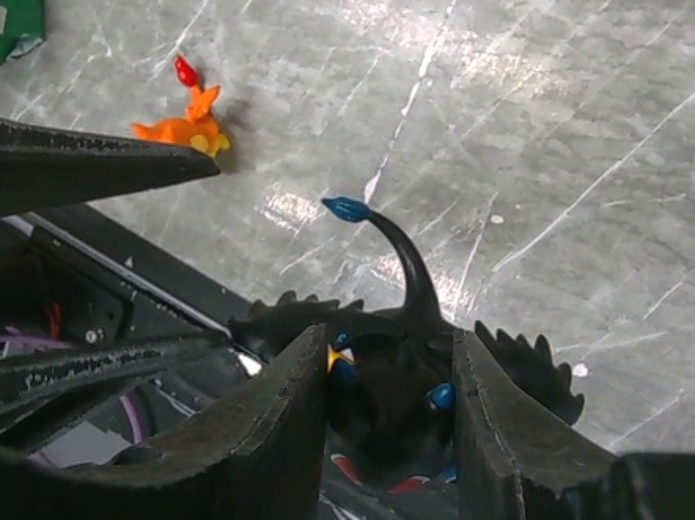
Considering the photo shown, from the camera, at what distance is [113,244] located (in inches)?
20.19

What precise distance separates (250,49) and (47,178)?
306mm

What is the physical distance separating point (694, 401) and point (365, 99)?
0.910ft

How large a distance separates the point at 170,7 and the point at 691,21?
0.355 m

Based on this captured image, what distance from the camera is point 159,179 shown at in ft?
0.581

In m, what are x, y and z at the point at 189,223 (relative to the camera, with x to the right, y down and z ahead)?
(-0.118, -0.027, 0.480)

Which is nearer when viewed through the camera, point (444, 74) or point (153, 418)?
point (444, 74)

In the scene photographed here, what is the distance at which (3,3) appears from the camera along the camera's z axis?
1.600 ft

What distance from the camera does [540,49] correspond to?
362mm

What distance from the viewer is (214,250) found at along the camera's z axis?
0.473 meters

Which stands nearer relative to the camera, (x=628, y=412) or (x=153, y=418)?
(x=628, y=412)

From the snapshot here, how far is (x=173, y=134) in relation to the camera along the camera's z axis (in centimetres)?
41.0

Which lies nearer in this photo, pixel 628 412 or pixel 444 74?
pixel 628 412

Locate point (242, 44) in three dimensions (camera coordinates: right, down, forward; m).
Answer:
(-0.073, -0.152, 0.447)

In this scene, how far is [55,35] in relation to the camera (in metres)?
0.518

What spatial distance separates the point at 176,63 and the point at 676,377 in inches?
15.38

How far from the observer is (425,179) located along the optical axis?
15.71 inches

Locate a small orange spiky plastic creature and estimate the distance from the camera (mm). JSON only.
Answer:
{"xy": [192, 128], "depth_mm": 424}
